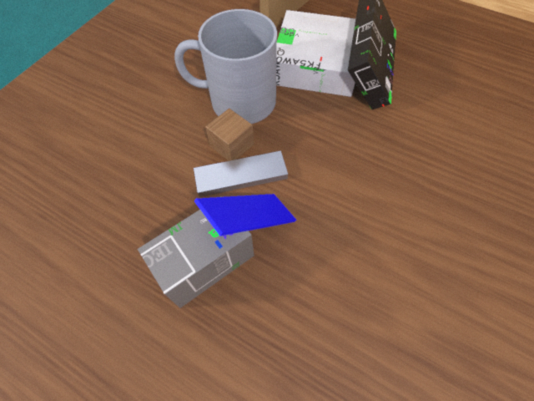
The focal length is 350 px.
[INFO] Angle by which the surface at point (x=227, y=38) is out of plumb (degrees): 0°
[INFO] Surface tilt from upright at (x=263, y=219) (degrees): 46°
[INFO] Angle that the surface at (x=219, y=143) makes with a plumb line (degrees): 1°
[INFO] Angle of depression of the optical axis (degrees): 62°
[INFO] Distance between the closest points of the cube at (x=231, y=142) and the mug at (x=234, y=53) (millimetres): 8 millimetres
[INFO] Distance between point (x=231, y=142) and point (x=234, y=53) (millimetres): 138 millimetres
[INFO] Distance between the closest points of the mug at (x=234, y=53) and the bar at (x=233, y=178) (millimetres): 57 millimetres
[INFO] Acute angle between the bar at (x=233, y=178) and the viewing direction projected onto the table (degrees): 78°
